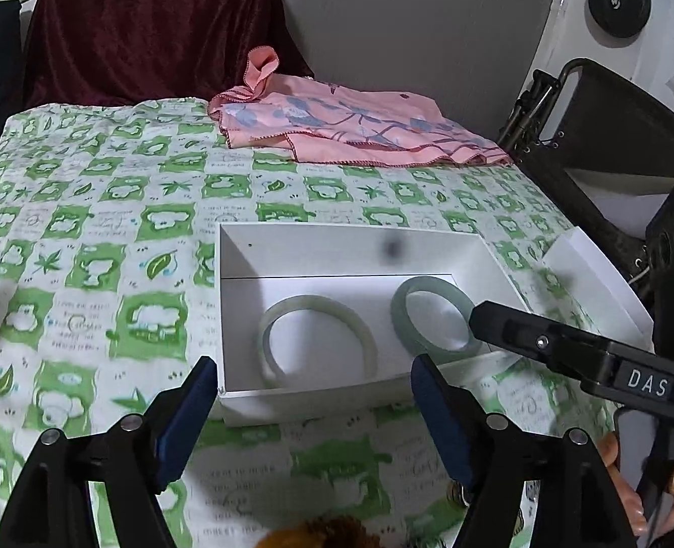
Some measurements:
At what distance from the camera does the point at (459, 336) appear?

19.9 centimeters, roughly.

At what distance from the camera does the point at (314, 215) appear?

25.7 centimeters, roughly.

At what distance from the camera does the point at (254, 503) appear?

10.5 centimeters, roughly.

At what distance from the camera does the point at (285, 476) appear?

11.8 centimeters, roughly.

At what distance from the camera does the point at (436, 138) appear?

46.0 centimeters, roughly.

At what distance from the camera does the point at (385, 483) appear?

12.6 centimeters, roughly.

